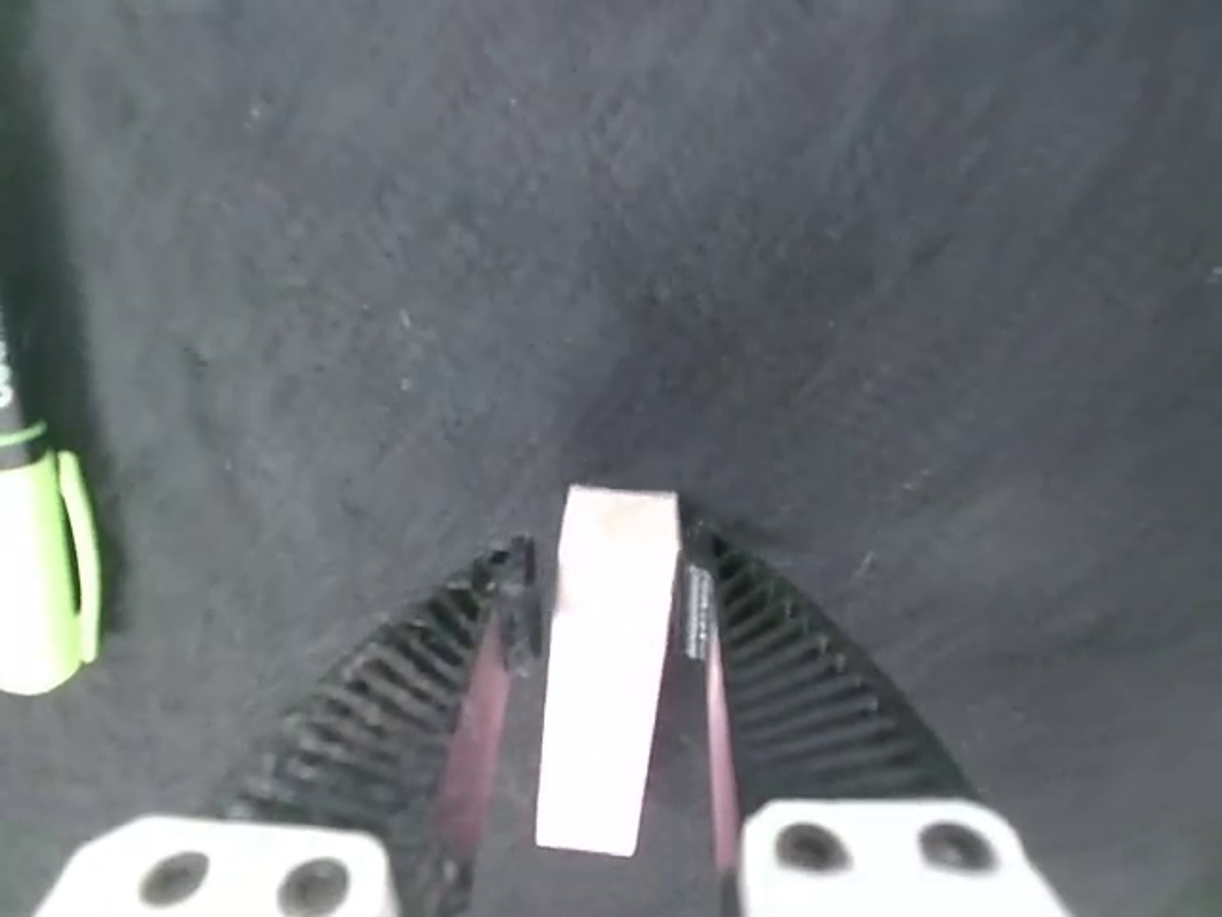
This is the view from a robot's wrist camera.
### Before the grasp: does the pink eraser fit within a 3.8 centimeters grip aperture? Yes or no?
yes

